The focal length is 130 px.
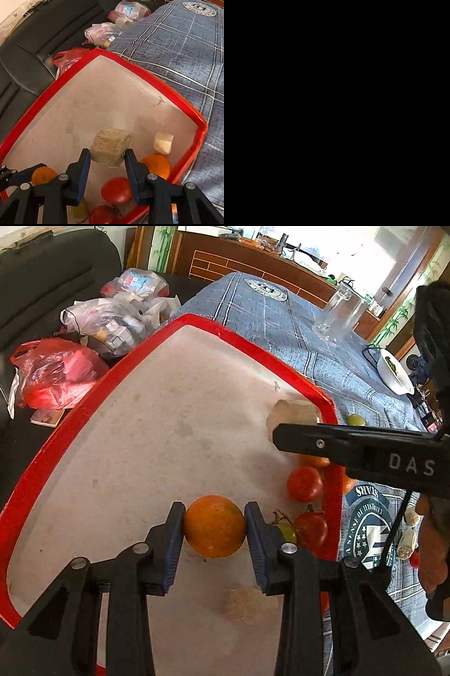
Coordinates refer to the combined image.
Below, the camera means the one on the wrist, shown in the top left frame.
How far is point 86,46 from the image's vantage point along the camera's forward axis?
68.7 centimetres

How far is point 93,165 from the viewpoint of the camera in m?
0.152

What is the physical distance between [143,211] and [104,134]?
0.086 meters

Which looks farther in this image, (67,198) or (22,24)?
(22,24)

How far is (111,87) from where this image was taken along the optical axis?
191 millimetres

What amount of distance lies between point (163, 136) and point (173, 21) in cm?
29.8

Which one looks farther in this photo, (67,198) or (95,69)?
(95,69)

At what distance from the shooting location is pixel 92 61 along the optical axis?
0.208 meters

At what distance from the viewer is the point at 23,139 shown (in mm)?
188

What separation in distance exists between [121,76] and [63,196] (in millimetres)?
172

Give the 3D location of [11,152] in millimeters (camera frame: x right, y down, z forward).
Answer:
(-187, 73, 181)

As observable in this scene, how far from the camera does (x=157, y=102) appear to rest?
0.556 feet

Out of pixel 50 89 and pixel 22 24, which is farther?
pixel 22 24

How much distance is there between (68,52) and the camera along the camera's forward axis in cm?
59.5

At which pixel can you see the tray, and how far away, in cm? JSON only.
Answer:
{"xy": [65, 78], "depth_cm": 19.6}

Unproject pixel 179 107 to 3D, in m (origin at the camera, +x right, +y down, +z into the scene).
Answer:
(0.085, -0.006, 0.150)

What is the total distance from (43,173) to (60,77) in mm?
142

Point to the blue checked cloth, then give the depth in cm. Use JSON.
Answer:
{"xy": [209, 57], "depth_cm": 18.2}

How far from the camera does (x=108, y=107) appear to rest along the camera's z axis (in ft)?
0.592

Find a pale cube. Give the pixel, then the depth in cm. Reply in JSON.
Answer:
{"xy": [162, 143], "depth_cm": 12.6}
